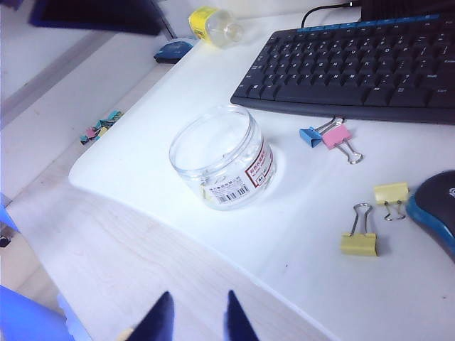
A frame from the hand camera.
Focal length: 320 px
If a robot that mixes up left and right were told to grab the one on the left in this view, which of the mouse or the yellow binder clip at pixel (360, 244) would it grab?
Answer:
The mouse.
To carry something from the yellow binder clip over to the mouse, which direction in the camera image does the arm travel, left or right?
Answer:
Right.
